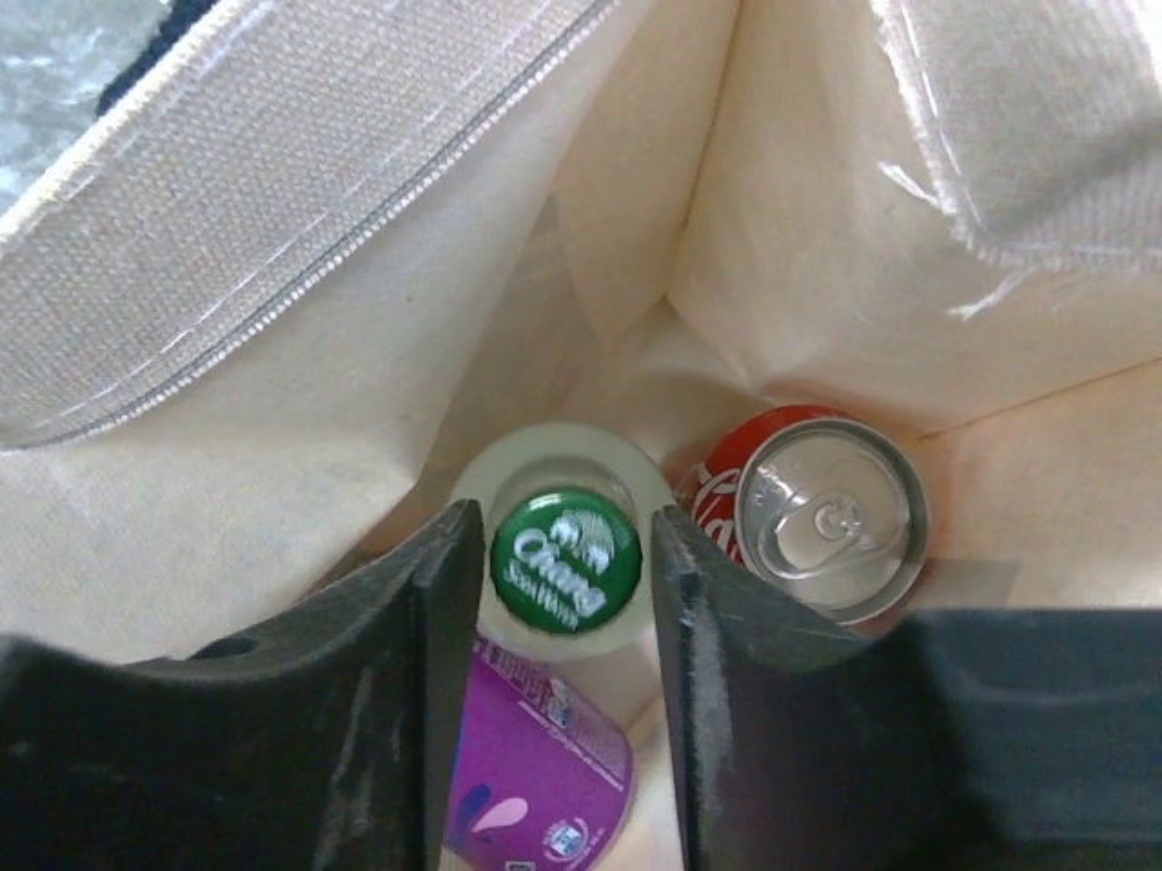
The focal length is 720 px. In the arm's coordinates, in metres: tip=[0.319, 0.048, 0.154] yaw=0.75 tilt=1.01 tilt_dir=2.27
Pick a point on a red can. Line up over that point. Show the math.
Red can: pixel (827, 518)
Spot straight below the gripper: (579, 510)
Error right in the image ≈ 0.067 m
Error up in the image ≈ -0.002 m
Image right, in the arm's axes = (cos(yaw), sin(yaw)) = (cos(0.75), sin(0.75)) = (0.732, 0.682)
Image up, in the arm's axes = (-sin(yaw), cos(yaw)) = (-0.682, 0.732)
Move = error right · image right + error up · image up = 0.067 · (0.732, 0.682) + (-0.002) · (-0.682, 0.732) = (0.050, 0.044) m
New position = tip + move = (0.319, 0.048) + (0.050, 0.044) = (0.369, 0.092) m
Distance to move = √(0.050² + 0.044²) = 0.067 m
Already lined up (within 0.02 m)? 0.067 ≥ 0.02, so no
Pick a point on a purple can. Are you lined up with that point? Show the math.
Purple can: pixel (545, 781)
Spot straight below the gripper: (579, 510)
Error right in the image ≈ -0.006 m
Error up in the image ≈ -0.081 m
Image right, in the arm's axes = (cos(yaw), sin(yaw)) = (cos(0.75), sin(0.75)) = (0.732, 0.682)
Image up, in the arm's axes = (-sin(yaw), cos(yaw)) = (-0.682, 0.732)
Move = error right · image right + error up · image up = -0.006 · (0.732, 0.682) + (-0.081) · (-0.682, 0.732) = (0.051, -0.063) m
New position = tip + move = (0.319, 0.048) + (0.051, -0.063) = (0.370, -0.015) m
Distance to move = √(0.051² + (-0.063)²) = 0.081 m
Lined up (within 0.02 m)? 0.081 ≥ 0.02, so no
